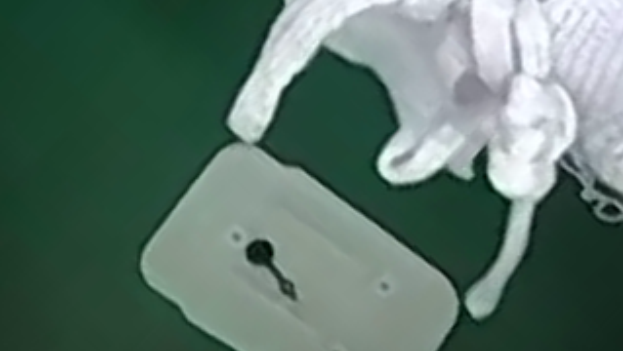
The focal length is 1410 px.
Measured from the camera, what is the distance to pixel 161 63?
34.9 centimetres

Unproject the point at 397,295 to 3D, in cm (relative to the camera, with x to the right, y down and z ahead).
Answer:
(2.0, 2.9, 34.0)

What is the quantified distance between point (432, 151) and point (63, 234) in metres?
0.130

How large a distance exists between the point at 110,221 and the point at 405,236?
72mm

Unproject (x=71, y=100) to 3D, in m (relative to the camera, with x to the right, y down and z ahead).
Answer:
(-0.059, -0.019, 0.347)

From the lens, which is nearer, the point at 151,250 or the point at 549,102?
the point at 549,102

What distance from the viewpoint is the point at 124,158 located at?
0.346 metres

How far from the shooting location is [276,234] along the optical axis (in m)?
0.343

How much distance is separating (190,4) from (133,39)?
0.054 feet

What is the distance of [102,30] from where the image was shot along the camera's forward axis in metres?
0.350

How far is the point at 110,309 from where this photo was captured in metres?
0.339

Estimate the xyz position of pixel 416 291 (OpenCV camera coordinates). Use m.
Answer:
(0.025, 0.028, 0.341)

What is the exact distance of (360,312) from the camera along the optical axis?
338 mm

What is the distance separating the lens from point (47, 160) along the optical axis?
0.345 metres

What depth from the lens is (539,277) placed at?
338mm

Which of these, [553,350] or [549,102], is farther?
[553,350]

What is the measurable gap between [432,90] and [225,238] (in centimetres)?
11.2

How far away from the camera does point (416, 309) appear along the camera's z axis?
339 mm

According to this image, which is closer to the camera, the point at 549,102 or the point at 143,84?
the point at 549,102

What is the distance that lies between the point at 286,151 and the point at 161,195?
0.033m
